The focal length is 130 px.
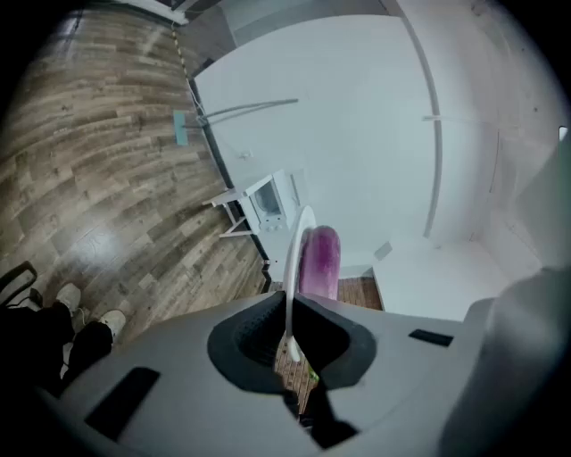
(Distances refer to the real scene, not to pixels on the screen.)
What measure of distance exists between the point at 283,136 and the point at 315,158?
318 millimetres

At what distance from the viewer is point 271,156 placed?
1074mm

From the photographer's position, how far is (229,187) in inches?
51.98

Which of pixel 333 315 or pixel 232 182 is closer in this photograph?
pixel 333 315

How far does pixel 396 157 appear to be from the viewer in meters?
0.839

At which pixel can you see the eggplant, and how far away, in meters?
(320,260), 0.124 meters

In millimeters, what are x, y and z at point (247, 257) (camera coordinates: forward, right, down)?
(1517, -448, 353)

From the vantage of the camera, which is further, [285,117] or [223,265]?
[223,265]

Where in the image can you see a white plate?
[293, 245]

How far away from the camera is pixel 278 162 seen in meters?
1.087

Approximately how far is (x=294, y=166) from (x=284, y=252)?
1.020m

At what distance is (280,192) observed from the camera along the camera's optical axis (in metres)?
0.936

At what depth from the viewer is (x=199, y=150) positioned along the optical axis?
100.5cm

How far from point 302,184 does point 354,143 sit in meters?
0.540

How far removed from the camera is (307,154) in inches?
39.77

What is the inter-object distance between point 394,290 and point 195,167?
211.6 cm

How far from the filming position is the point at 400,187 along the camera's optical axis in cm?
95.5

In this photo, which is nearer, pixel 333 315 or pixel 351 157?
pixel 333 315

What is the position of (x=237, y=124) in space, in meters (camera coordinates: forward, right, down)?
(0.966, -0.419, -0.895)
